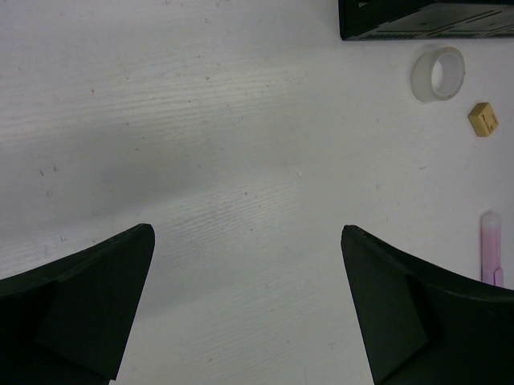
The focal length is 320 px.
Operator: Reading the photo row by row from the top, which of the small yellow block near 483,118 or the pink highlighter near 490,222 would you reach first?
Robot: The small yellow block
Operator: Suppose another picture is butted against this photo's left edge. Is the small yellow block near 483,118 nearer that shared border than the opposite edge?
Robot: No
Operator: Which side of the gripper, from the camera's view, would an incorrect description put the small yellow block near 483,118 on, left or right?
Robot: Left
